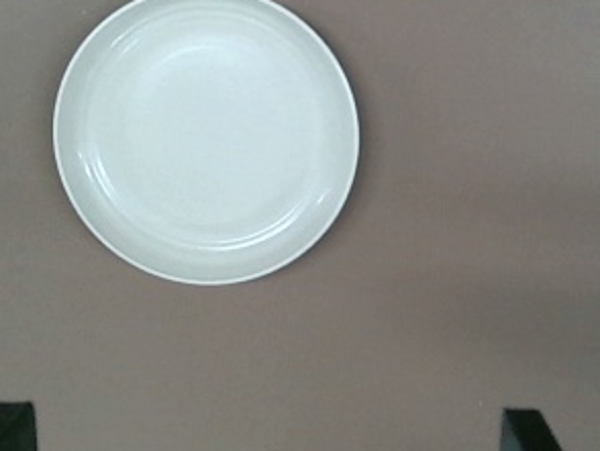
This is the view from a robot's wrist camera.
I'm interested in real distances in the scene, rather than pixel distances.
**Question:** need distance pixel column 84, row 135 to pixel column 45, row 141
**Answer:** approximately 34 millimetres

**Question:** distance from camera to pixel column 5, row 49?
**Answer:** approximately 526 millimetres

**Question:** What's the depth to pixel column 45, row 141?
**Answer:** approximately 543 millimetres

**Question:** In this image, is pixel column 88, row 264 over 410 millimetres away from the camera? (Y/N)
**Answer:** Y

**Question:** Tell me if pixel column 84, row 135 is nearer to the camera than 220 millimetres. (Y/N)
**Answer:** N

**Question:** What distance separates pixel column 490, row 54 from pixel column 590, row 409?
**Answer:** approximately 271 millimetres

